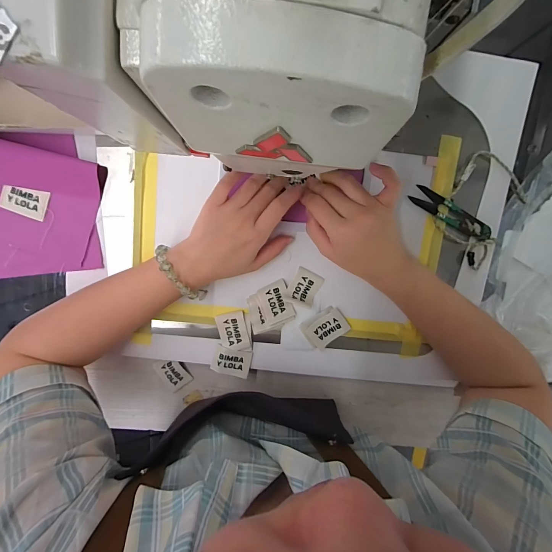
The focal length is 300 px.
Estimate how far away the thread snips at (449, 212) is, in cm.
34.9
